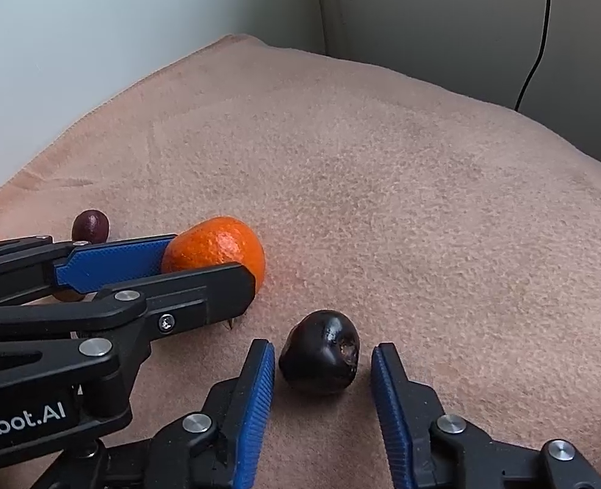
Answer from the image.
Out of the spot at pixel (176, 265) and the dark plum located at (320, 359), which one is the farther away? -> The spot at pixel (176, 265) is more distant.
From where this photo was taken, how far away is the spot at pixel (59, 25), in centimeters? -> It's about 20.9 cm away.
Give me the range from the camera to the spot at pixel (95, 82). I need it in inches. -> About 10.3 in from the camera.
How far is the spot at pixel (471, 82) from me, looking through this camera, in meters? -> 0.325 m, roughly.
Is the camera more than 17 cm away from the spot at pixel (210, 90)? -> yep
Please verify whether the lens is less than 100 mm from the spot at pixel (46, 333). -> yep
